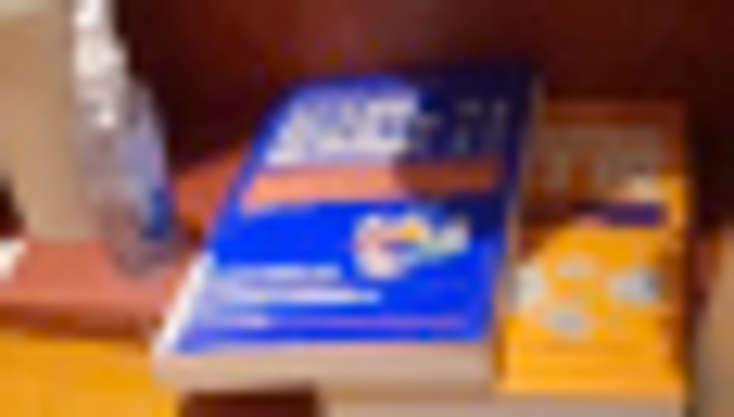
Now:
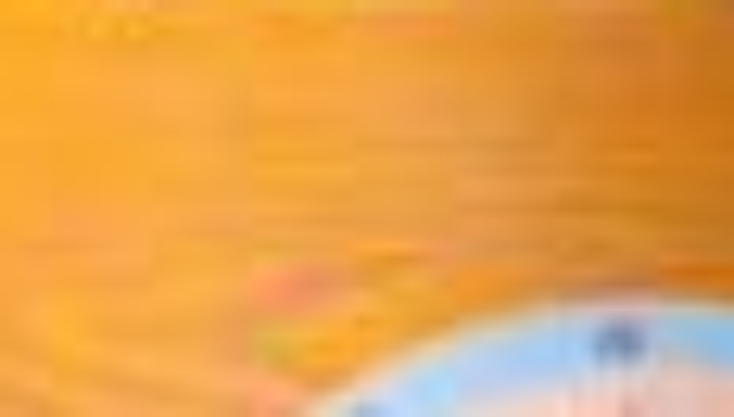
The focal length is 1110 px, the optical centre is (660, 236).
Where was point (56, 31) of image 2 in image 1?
out of view
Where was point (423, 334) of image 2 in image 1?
out of view
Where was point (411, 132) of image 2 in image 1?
out of view
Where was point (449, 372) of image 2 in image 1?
out of view
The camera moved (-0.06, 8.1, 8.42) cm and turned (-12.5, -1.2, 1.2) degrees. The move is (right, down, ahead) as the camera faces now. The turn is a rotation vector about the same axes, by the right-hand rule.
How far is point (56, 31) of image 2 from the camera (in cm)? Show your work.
In image 1: out of view, so can't triangulate
Depth: about 35.8 cm
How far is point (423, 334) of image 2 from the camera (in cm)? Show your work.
In image 1: out of view, so can't triangulate
Depth: about 27.5 cm
